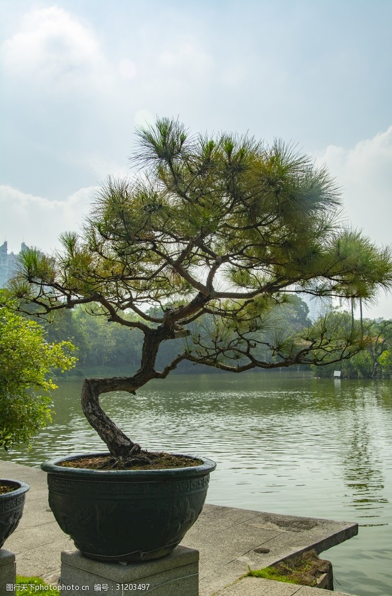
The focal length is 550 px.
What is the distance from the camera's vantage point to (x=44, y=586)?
2750mm

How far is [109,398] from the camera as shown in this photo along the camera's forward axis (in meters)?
23.9

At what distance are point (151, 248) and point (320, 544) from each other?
2157mm

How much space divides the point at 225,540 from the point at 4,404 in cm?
165

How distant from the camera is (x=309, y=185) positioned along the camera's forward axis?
11.0 feet

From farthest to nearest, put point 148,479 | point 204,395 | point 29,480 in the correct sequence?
point 204,395 → point 29,480 → point 148,479

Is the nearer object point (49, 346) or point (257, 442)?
point (49, 346)

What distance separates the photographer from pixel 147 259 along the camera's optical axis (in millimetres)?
4328

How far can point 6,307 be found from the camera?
3.50m

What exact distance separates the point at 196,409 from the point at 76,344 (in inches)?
849

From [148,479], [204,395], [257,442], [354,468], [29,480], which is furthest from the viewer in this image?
[204,395]

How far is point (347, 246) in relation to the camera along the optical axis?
3.74 metres

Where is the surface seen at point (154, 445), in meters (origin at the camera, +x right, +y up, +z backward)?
(-0.76, -2.72, -10.27)

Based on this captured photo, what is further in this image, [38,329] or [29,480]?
[29,480]

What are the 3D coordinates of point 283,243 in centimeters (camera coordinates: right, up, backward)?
(59, 37, -374)

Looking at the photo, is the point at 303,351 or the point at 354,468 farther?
the point at 354,468

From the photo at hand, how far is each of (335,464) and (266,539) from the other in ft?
16.6

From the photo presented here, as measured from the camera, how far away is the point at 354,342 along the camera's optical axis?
4.17 meters

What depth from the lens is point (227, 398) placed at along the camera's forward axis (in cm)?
2053

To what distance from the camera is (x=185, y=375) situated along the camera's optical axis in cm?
4350

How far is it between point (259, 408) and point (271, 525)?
13097 millimetres

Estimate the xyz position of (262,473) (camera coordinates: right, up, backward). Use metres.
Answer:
(0.90, -2.38, -7.55)

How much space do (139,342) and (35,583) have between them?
155ft
